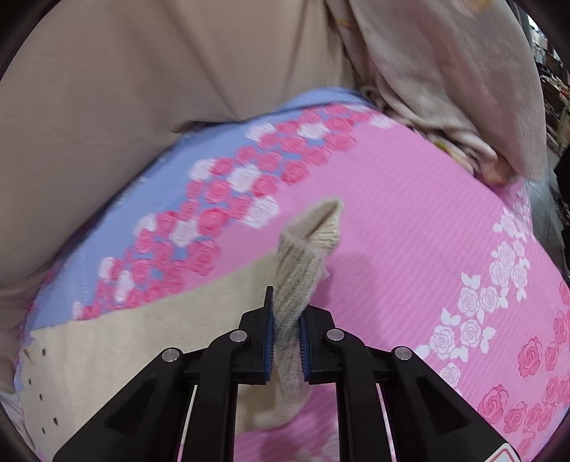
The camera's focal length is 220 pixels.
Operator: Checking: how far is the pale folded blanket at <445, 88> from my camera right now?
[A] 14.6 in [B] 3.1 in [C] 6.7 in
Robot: C
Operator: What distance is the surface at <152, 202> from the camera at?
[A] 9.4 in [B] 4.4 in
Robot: A
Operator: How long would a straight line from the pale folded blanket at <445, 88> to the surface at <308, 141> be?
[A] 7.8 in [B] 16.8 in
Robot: A
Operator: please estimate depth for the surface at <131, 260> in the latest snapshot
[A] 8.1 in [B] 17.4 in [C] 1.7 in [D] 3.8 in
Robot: A
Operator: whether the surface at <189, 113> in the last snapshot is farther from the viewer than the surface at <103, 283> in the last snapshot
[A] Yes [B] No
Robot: A
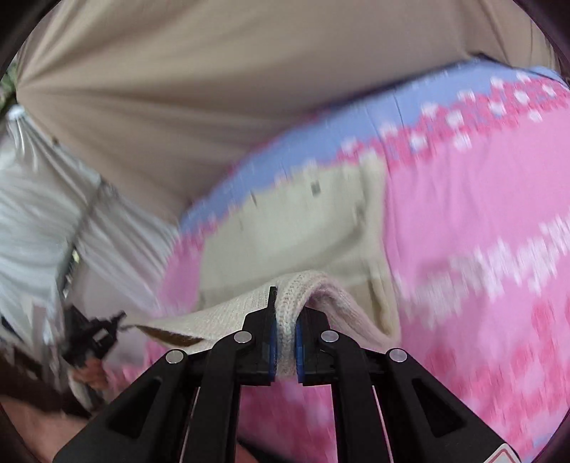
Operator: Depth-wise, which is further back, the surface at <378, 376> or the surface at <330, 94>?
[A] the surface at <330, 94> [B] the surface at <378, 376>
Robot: A
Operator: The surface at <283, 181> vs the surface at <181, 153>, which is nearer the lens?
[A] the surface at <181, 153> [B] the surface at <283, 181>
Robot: B
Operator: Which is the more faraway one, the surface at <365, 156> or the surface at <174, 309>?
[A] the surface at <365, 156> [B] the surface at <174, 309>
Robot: B
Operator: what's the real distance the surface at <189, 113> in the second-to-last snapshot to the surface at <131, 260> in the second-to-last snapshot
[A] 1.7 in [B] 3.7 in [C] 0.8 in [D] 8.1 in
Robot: D
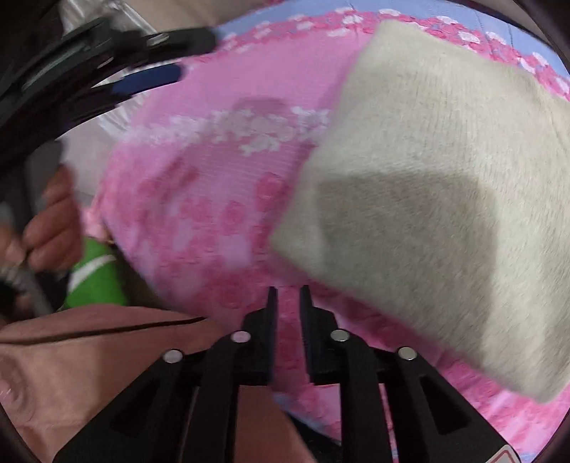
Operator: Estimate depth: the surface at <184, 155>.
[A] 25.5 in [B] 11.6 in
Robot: B
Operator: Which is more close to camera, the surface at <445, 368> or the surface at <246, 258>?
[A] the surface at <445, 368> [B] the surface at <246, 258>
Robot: A
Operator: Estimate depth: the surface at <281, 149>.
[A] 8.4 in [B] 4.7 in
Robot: A
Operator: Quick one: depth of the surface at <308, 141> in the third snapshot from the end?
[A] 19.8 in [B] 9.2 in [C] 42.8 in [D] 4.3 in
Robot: B
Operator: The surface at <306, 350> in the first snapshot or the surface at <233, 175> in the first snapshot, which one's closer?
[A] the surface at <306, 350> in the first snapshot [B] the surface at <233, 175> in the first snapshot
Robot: A
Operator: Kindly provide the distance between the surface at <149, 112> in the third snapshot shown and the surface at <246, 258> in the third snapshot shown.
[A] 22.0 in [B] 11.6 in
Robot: A
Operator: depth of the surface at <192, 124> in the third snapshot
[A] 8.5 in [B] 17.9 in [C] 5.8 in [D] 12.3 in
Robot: D
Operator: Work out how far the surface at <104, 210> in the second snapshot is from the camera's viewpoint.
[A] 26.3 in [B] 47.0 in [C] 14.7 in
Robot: A
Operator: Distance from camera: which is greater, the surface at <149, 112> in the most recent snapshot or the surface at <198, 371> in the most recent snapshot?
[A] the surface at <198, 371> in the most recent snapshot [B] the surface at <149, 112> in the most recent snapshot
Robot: B
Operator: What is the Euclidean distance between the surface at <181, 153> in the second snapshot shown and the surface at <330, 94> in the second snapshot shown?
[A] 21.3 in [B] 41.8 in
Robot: A
